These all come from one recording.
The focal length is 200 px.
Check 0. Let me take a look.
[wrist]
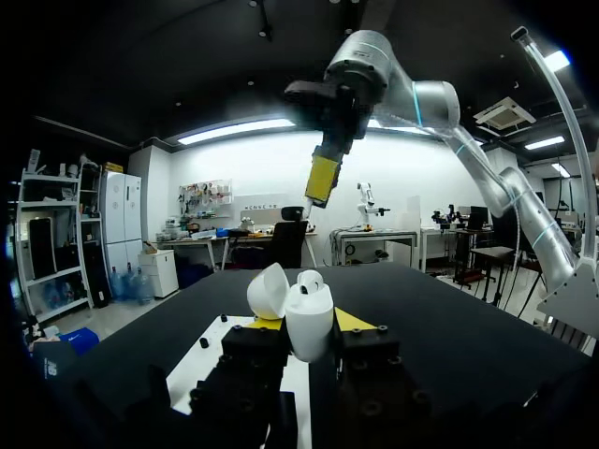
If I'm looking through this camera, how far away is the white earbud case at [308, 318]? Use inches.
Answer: The camera is separated from the white earbud case at [308, 318] by 3.9 inches.
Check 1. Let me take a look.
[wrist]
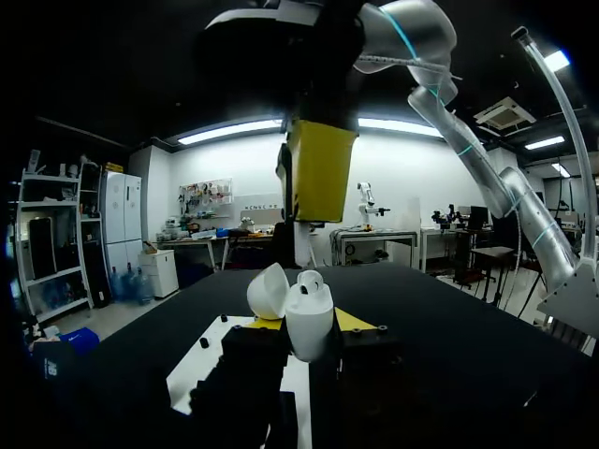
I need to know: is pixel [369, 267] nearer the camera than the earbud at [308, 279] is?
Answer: no
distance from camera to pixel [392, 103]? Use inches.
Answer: Pixel [392, 103] lies at roughly 99.3 inches from the camera.
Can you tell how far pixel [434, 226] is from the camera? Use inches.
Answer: From where the picture was taken, pixel [434, 226] is about 111.1 inches away.
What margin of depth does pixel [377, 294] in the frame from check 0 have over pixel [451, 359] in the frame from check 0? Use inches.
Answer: The distance from the camera to pixel [377, 294] in the frame from check 0 minus the distance to pixel [451, 359] in the frame from check 0 comes out to 9.8 inches.
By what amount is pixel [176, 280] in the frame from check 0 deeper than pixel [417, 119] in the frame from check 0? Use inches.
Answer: The extra depth of pixel [176, 280] in the frame from check 0 over pixel [417, 119] in the frame from check 0 is 81.5 inches.
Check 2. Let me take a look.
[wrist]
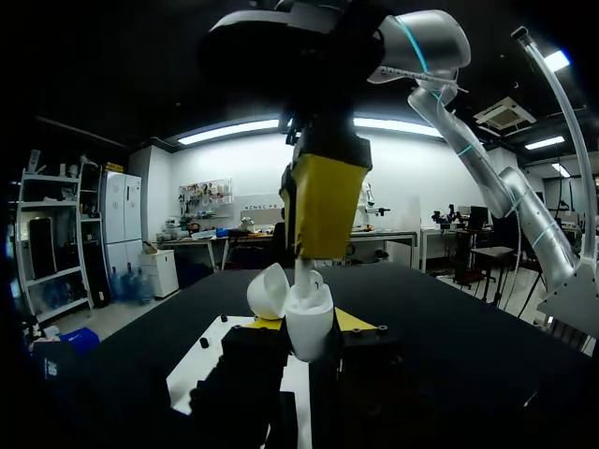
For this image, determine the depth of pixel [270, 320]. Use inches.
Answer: The camera's distance to pixel [270, 320] comes out to 4.1 inches.
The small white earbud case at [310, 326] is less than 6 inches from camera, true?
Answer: yes
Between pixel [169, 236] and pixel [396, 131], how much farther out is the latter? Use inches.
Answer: Relative to pixel [169, 236], pixel [396, 131] is further back by 18.0 inches.
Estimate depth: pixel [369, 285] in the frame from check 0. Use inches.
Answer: In camera coordinates, pixel [369, 285] in the frame from check 0 has a depth of 18.6 inches.
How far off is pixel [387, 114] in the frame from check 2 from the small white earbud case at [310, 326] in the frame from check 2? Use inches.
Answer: The real-world distance between the small white earbud case at [310, 326] in the frame from check 2 and pixel [387, 114] in the frame from check 2 is approximately 132.0 inches.
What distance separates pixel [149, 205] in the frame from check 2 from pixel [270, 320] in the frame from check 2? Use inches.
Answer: The distance of pixel [149, 205] in the frame from check 2 from pixel [270, 320] in the frame from check 2 is about 148.9 inches.
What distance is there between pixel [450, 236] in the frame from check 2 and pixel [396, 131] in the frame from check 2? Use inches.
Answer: Pixel [396, 131] in the frame from check 2 lies at a distance from pixel [450, 236] in the frame from check 2 of about 85.7 inches.
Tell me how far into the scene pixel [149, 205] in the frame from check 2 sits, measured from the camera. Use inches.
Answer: The camera's distance to pixel [149, 205] in the frame from check 2 comes out to 100.0 inches.
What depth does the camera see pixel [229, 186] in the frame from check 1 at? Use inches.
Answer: The photo places pixel [229, 186] in the frame from check 1 at a depth of 120.1 inches.
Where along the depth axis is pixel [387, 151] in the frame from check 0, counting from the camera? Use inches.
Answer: The depth at pixel [387, 151] in the frame from check 0 is 120.7 inches.
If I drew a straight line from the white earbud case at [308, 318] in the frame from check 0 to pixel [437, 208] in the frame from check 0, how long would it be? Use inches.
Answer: The Euclidean distance from the white earbud case at [308, 318] in the frame from check 0 to pixel [437, 208] in the frame from check 0 measures 147.6 inches.
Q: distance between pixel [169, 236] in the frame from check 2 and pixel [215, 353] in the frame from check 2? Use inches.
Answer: The real-world distance between pixel [169, 236] in the frame from check 2 and pixel [215, 353] in the frame from check 2 is approximately 129.7 inches.
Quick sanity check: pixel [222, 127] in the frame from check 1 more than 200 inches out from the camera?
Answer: no
